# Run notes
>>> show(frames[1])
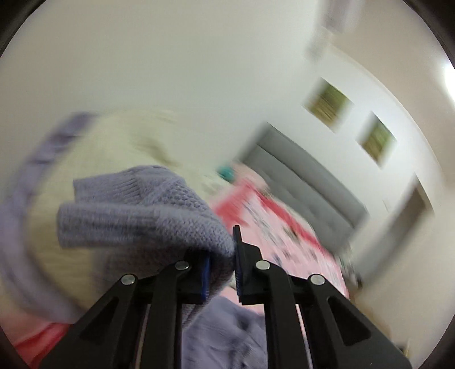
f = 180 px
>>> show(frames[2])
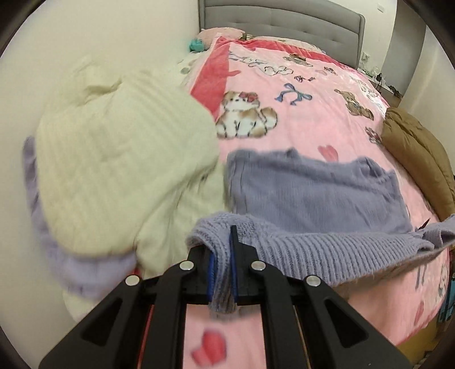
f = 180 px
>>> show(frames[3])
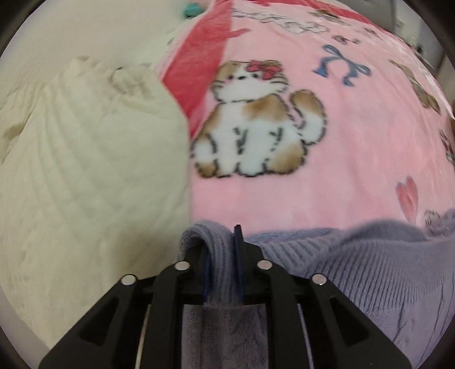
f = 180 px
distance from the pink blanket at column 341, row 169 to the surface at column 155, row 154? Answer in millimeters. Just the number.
211
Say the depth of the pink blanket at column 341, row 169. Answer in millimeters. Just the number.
180
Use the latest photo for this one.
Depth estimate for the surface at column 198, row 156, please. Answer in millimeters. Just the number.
222
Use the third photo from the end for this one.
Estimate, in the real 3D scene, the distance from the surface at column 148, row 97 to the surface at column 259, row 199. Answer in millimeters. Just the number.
1158
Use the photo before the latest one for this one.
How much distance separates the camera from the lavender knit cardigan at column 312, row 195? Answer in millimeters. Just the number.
295
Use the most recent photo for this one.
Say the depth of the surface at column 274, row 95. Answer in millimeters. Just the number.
228
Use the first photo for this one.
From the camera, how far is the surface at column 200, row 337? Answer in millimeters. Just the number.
218
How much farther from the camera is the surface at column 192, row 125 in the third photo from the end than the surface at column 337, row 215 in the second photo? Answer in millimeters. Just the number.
414
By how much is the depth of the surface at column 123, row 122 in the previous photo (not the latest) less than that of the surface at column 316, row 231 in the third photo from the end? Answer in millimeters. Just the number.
1359
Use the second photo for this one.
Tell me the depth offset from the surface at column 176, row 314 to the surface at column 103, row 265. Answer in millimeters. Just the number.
164
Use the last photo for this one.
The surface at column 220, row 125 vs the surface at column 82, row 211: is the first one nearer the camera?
No
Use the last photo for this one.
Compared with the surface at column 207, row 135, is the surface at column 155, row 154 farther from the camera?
No
